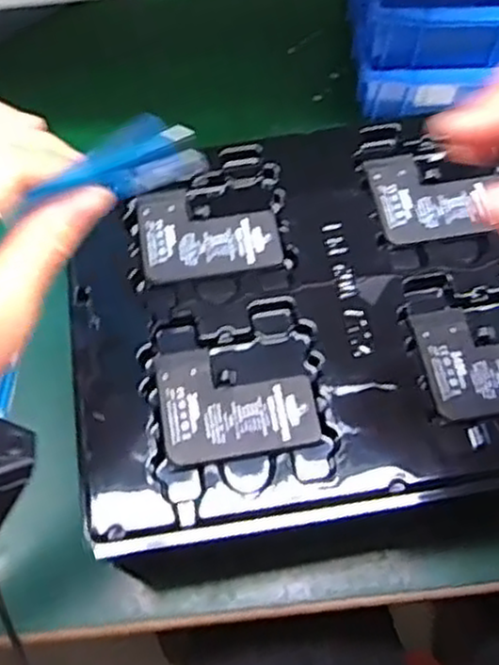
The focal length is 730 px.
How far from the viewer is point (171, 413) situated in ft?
1.209

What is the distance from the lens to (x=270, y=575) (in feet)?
1.553

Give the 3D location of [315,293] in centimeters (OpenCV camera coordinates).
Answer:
(3.5, -2.1, 38.7)

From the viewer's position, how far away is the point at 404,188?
418mm

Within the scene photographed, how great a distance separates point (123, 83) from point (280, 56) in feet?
0.477

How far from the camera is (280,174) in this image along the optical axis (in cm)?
41.4

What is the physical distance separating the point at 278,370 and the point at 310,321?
0.099 feet

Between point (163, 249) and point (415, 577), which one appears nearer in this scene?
point (163, 249)

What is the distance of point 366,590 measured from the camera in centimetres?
46.4

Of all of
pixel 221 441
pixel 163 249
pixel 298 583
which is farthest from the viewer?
pixel 298 583

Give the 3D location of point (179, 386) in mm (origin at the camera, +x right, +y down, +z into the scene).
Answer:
(-36, 27, 375)

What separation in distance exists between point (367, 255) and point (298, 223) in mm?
42

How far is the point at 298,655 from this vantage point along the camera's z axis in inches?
21.31

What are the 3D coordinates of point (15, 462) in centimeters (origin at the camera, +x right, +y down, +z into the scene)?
(-9.8, 5.3, 31.0)

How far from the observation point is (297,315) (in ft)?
1.265

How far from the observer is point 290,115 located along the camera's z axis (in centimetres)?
60.0

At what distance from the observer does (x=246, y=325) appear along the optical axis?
15.08 inches

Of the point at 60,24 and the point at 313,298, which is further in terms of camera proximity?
the point at 60,24

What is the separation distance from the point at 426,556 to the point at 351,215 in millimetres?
228

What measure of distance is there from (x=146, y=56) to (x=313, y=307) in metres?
0.373

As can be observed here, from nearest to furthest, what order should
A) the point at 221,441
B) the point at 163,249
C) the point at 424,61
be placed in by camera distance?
1. the point at 221,441
2. the point at 163,249
3. the point at 424,61

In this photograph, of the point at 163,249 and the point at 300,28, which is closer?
the point at 163,249

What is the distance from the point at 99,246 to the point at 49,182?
15.7 centimetres
